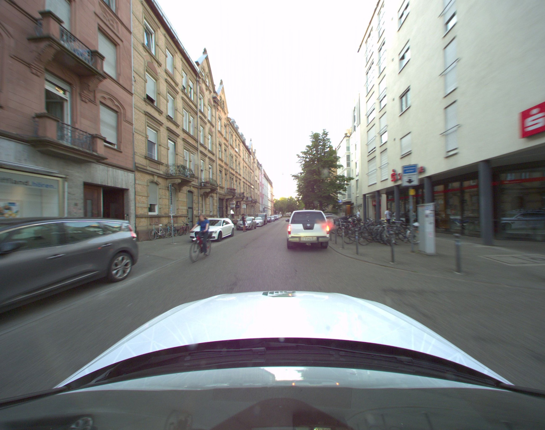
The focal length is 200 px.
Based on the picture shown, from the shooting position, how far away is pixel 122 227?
5.53 meters

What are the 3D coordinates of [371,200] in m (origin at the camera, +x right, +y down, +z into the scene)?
(12.65, -1.79, 27.04)

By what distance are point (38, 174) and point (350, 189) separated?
3618cm

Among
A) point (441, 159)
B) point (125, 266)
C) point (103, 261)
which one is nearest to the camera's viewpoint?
point (103, 261)

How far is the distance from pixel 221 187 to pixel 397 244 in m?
22.5

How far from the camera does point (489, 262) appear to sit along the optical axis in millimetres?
5603

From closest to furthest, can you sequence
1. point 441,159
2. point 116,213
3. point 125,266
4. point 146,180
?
point 125,266, point 441,159, point 116,213, point 146,180

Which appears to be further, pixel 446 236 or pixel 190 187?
pixel 190 187

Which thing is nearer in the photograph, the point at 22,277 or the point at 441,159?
the point at 22,277

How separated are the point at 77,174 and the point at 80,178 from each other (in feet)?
0.69

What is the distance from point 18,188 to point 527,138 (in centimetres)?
1704

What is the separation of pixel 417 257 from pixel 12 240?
30.9 feet

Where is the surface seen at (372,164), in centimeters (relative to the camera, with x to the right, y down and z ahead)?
(849, -425, 1797)

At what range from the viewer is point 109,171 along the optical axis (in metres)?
10.2

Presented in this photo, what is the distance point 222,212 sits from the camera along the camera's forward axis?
28.1 metres

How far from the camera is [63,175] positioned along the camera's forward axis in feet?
26.5

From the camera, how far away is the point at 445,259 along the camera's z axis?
6.10 m

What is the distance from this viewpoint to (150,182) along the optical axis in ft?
44.4

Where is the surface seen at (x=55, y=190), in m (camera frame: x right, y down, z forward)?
(-8.70, -0.90, 8.03)

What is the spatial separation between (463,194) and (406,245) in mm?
5526

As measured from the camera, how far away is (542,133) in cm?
584

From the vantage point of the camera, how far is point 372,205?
27015 mm
